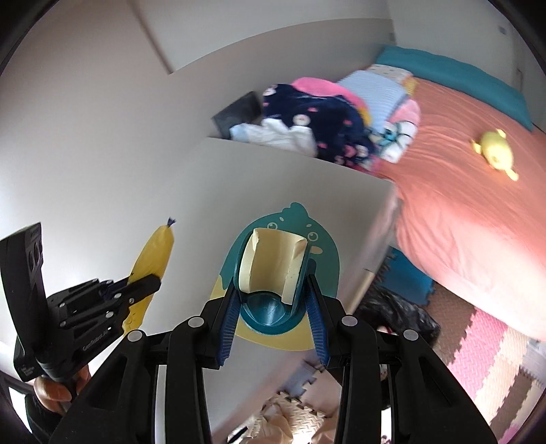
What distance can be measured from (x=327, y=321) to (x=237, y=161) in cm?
39.6

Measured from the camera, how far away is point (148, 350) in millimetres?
61

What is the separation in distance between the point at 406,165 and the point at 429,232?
25.0 centimetres

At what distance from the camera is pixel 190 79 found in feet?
1.380

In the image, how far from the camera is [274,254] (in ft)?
0.333

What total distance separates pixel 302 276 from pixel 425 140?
91.8cm

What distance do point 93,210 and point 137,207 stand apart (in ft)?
0.413

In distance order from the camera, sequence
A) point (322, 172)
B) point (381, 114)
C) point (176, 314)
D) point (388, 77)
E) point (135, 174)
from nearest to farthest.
point (176, 314) → point (322, 172) → point (135, 174) → point (381, 114) → point (388, 77)

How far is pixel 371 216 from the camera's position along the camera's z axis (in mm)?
259

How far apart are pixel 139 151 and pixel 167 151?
7.8 cm

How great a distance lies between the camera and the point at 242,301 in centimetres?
10.8

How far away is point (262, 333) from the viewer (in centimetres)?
11.1

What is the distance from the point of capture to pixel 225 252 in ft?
0.982

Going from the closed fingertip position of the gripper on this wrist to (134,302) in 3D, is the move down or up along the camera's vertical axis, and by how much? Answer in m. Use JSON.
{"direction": "down", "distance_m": 0.027}

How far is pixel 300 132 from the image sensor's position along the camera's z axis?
0.497 metres

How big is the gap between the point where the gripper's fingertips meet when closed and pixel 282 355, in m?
0.125

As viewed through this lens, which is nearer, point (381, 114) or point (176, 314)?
point (176, 314)

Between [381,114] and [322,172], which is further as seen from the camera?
[381,114]

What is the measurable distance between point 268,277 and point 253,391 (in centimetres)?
17.9

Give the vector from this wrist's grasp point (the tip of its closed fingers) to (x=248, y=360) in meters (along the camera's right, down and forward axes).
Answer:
(-0.029, 0.114, 0.078)

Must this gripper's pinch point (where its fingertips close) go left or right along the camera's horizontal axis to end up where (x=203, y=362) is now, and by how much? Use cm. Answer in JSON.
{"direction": "left", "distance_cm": 2.6}

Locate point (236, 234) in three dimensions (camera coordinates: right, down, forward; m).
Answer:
(-0.054, 0.007, 0.311)

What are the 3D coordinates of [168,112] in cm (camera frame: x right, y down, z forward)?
(-26.6, -29.9, 42.8)

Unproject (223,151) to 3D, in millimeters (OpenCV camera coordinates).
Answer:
(-117, -184, 461)

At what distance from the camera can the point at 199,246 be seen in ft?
1.054

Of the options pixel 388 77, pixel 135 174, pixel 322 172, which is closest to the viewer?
pixel 322 172

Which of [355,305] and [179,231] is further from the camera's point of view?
[355,305]
